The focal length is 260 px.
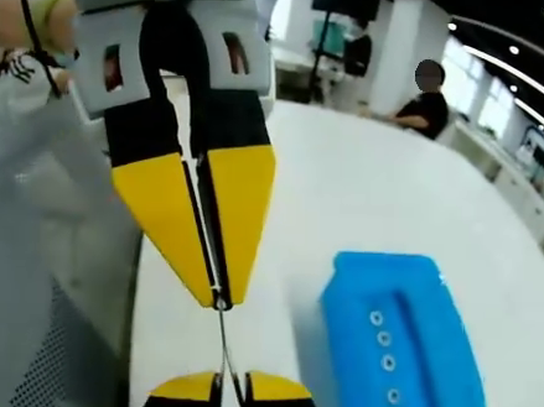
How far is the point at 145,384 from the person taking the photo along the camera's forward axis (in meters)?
0.131

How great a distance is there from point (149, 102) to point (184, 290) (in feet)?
0.556

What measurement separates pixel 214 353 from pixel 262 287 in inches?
2.91

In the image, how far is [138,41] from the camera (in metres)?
0.072

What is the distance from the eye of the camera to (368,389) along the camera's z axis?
0.124m

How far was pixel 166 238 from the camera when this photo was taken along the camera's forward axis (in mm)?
64

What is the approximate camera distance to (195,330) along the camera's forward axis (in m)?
0.175

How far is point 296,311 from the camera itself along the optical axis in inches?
8.31

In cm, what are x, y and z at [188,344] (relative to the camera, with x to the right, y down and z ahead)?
(-5.9, 10.3, 16.5)

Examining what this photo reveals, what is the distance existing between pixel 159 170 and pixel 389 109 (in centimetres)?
394.3

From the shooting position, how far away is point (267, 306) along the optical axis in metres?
0.208

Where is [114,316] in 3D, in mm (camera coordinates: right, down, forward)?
(-137, 97, 185)

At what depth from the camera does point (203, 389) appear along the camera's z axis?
74mm

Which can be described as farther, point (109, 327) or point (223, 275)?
point (109, 327)

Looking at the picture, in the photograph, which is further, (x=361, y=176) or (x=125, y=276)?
(x=361, y=176)

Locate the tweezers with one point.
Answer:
(224,348)

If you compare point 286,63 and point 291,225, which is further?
point 286,63

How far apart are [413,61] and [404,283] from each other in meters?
3.682
